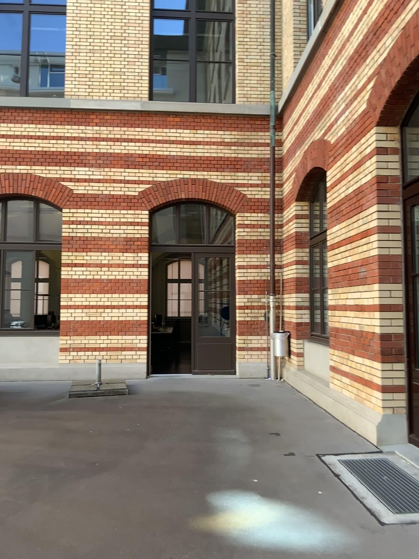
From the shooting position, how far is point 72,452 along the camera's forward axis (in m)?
4.29

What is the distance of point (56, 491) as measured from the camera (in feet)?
11.3

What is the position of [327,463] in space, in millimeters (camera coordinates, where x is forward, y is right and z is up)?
(3955, 994, -1571)

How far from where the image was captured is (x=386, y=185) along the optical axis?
466 centimetres

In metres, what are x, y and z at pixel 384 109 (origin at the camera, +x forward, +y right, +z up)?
(4.61, 1.72, 1.67)

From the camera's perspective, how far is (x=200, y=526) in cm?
289

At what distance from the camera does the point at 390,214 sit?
4.59 m

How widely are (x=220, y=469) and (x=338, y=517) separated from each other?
3.78 ft

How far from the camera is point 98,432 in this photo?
16.1ft

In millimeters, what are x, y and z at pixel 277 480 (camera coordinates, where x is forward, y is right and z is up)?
(3604, 517, -1567)

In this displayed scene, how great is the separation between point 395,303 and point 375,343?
0.51 meters

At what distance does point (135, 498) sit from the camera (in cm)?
332

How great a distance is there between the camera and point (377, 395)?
475cm

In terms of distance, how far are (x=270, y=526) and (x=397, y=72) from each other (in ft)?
12.7

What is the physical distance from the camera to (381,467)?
12.6 feet
